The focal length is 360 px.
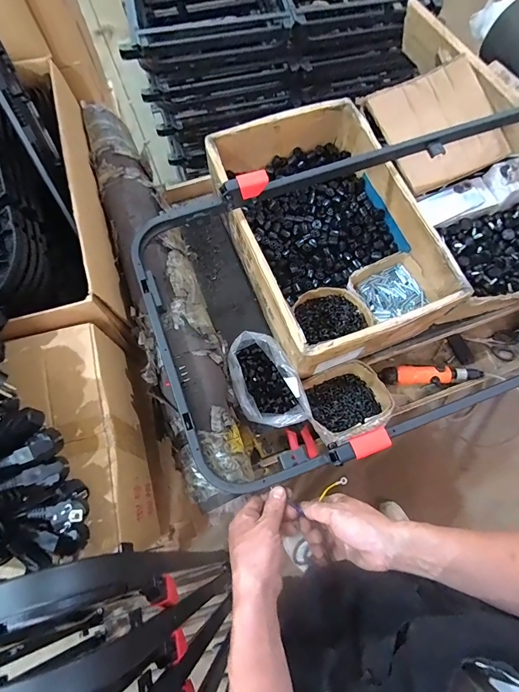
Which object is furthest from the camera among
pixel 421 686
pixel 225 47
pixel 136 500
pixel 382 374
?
pixel 225 47

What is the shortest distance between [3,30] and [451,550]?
3.539 ft

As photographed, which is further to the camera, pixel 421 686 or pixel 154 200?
pixel 154 200

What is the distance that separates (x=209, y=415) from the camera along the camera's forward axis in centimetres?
56.8

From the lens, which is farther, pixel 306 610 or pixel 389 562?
pixel 306 610

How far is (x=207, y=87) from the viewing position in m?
1.315

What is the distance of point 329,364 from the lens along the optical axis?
28.76 inches

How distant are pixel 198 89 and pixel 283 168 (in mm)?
713

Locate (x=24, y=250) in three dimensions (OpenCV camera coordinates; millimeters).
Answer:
(-337, -137, 520)

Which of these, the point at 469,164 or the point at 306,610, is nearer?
the point at 306,610

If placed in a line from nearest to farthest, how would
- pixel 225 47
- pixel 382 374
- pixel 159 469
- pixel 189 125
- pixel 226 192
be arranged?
pixel 226 192 < pixel 159 469 < pixel 382 374 < pixel 225 47 < pixel 189 125

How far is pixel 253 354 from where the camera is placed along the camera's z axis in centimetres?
75.3

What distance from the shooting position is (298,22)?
115.1 cm

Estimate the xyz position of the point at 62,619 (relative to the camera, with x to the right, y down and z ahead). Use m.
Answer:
(-0.196, 0.271, 0.357)

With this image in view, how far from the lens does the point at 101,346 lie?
0.554 m

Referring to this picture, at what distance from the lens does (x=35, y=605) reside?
1.121 feet

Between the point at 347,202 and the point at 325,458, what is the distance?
0.614 meters

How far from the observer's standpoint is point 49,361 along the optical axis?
53.1 centimetres

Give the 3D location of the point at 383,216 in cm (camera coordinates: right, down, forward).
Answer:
(28.2, -29.5, 82.9)

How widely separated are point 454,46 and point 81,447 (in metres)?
1.179

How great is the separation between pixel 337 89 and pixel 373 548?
2013 millimetres

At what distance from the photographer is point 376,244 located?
2.679 ft

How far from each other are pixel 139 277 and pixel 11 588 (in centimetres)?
43.4
